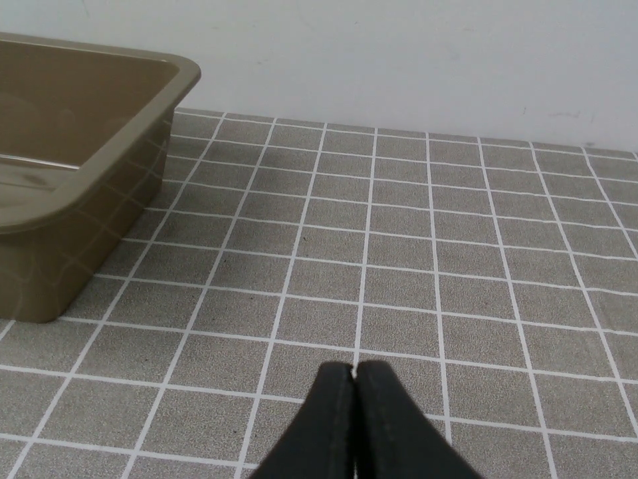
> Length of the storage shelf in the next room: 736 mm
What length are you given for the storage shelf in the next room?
The storage shelf is 736 mm long.
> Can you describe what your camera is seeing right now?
I see a grey surface marked with a grid of pale lines, part of a brown open container on the left, a plain pale wall behind, and dark gripper fingers at the bottom edge.
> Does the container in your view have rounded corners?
Yes, it does.
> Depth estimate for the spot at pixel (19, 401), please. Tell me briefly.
The depth of the spot at pixel (19, 401) is 29.9 centimeters.
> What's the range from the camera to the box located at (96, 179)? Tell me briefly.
The distance from the camera to the box located at (96, 179) is 30.2 centimeters.
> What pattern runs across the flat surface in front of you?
It has a grid of thin, pale lines.
